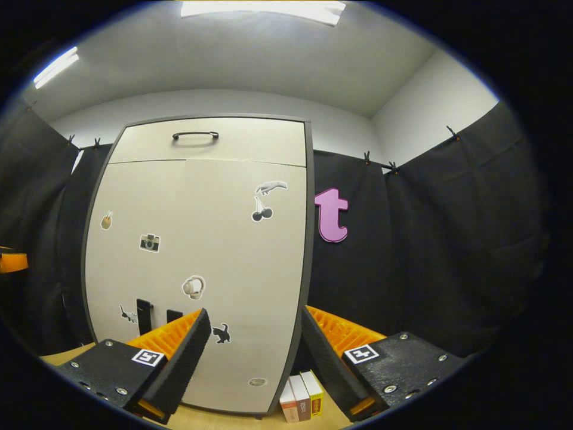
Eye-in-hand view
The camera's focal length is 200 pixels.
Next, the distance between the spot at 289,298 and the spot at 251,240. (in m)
0.144 meters.

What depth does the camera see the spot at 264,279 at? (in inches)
12.6 inches.

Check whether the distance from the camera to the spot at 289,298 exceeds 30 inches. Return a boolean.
False

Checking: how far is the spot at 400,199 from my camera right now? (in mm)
904 millimeters.

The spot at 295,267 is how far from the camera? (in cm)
33.9 centimeters.

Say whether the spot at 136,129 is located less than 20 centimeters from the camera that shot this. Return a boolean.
False

